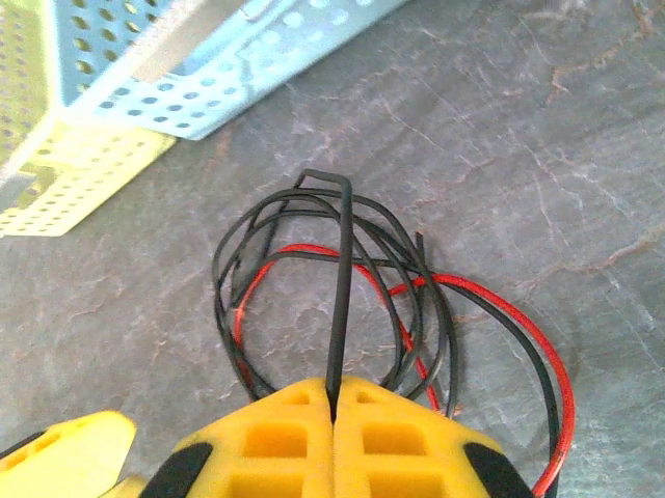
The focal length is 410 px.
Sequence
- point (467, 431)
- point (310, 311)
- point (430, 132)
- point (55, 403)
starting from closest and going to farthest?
1. point (467, 431)
2. point (430, 132)
3. point (310, 311)
4. point (55, 403)

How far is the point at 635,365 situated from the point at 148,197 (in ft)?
1.02

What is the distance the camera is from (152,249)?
302mm

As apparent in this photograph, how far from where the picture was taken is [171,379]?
0.924 feet

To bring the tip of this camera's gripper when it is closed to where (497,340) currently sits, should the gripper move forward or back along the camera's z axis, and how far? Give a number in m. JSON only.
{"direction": "forward", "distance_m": 0.069}

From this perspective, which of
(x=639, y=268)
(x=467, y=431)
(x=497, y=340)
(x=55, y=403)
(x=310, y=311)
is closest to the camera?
(x=467, y=431)

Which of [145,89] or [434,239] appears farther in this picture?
[145,89]

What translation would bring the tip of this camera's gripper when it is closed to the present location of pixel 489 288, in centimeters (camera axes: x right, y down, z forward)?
(6.2, -1.8, 7.2)

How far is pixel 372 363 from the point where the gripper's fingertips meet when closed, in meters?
0.10

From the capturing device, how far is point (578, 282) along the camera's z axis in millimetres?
148

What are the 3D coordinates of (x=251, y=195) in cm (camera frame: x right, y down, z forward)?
(-5.1, -3.0, 24.5)

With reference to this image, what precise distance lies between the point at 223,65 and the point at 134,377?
240 millimetres

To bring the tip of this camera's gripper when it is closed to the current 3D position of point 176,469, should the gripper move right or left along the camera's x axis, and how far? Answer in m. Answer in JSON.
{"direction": "left", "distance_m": 0.023}

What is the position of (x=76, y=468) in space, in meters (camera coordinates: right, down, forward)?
(-0.109, 0.093, 0.168)

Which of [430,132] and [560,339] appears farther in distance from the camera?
[430,132]

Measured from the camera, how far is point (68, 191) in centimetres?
30.1

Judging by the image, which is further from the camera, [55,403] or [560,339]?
[55,403]

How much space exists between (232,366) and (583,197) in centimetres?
20.6

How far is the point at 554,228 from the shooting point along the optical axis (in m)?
0.15

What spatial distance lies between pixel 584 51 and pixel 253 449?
0.564 feet

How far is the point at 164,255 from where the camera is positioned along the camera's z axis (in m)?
0.29

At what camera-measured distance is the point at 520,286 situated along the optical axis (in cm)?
15.9

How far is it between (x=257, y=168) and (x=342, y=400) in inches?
7.45

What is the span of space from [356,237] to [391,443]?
0.14 metres

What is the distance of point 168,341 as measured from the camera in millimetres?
286

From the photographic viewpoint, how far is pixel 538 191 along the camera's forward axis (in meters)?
0.16

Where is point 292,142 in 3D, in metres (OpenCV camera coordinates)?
(-0.025, -0.058, 0.229)
